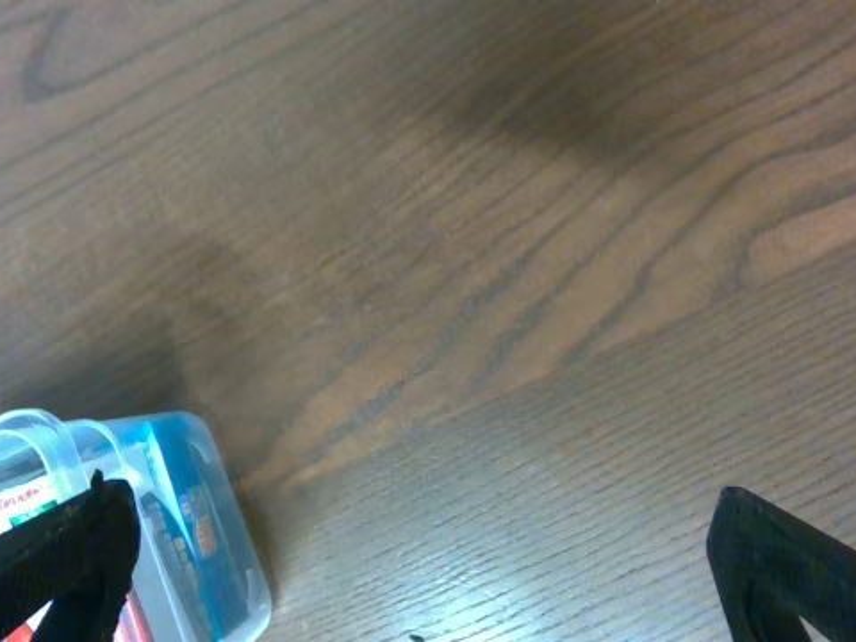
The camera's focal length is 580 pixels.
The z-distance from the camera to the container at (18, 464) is 8.7 inches.
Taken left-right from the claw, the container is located 6.1 inches to the left.
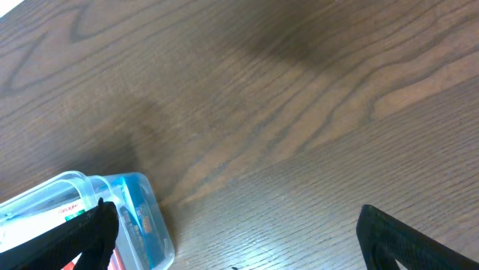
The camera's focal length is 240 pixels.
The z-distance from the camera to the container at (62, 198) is 8.7 inches.
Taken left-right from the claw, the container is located 6.3 inches to the left.
